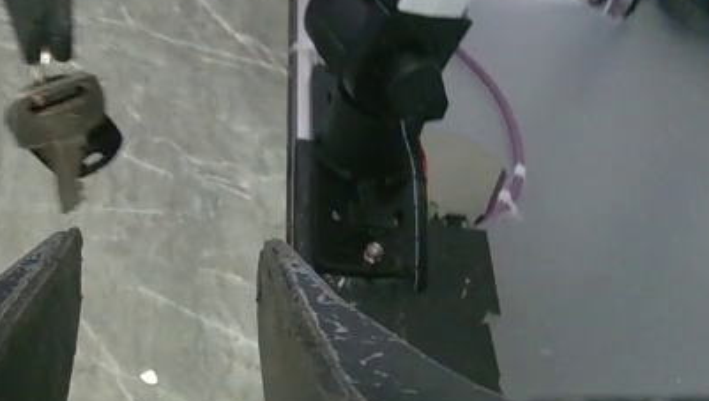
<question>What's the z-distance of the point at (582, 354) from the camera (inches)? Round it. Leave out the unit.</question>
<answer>19</answer>
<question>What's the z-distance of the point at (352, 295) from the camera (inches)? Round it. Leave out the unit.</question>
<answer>18</answer>
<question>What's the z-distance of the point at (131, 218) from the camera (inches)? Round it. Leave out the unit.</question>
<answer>18</answer>
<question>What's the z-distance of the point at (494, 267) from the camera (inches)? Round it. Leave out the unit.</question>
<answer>20</answer>
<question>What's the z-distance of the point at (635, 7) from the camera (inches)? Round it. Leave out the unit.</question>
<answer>30</answer>
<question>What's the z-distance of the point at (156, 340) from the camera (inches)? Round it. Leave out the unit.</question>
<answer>16</answer>
